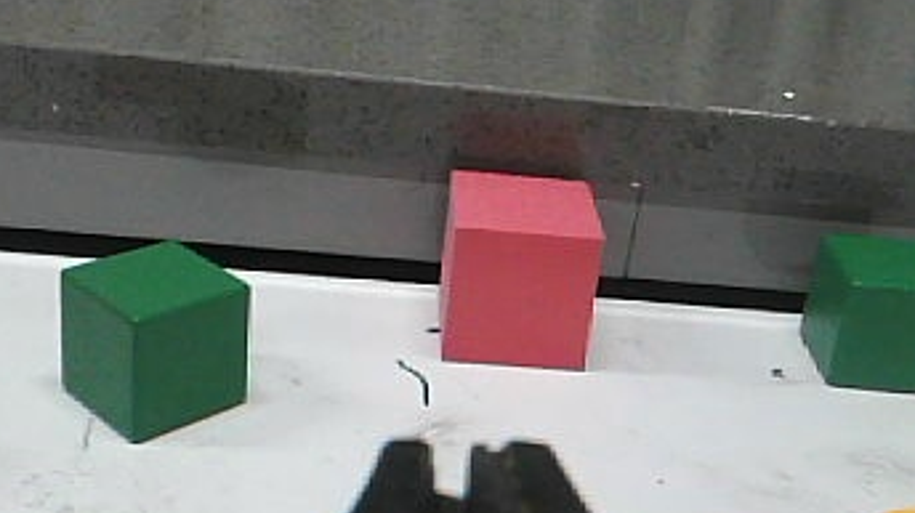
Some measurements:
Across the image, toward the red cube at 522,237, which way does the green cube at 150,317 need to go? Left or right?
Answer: right
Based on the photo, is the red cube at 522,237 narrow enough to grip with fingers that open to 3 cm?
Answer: No
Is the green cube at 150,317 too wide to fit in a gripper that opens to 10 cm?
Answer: No
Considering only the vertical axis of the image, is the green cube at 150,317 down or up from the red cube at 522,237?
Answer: down
